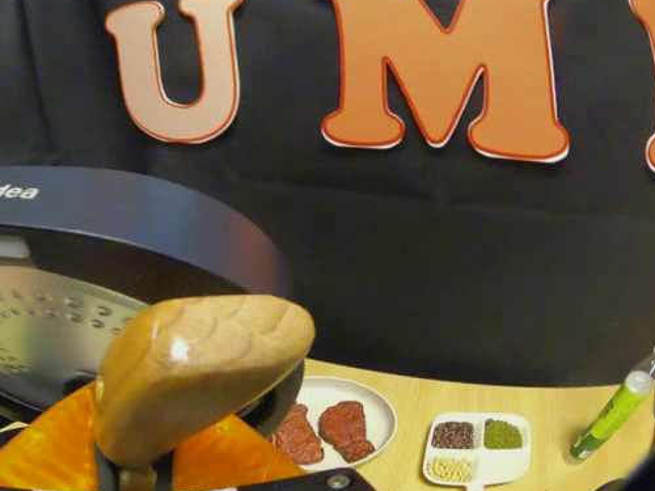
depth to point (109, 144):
75 centimeters.
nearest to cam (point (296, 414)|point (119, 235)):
Point (119, 235).
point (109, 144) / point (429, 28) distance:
66 centimeters.
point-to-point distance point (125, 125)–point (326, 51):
44 centimeters.
